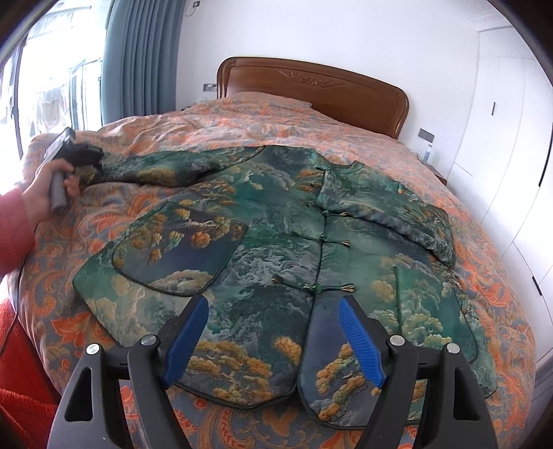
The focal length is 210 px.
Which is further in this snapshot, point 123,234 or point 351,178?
point 351,178

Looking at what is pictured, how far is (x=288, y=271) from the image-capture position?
21.6cm

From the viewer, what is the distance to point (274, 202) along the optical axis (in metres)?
0.333

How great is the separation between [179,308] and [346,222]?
26.6 cm

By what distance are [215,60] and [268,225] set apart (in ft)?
7.748

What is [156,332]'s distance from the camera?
5.67 inches

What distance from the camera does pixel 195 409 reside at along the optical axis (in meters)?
0.115

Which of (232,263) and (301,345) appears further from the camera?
(232,263)

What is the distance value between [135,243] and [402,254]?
1.173 feet

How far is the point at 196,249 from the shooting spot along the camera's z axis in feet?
0.732

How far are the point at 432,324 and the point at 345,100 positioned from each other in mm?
1799

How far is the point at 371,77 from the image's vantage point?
4.091 ft

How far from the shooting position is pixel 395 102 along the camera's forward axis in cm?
126.6

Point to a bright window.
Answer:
[52,79]

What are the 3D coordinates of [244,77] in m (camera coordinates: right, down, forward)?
(-0.269, -1.504, 1.566)

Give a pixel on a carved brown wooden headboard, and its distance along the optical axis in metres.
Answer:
(311, 86), 1.448 metres

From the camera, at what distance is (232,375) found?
127 mm

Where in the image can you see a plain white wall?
(311, 31)

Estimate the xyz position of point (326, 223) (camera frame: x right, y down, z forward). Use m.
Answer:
(0.080, -0.020, 0.313)

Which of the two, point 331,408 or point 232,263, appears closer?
point 331,408

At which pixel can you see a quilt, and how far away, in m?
[241,121], 0.926 m
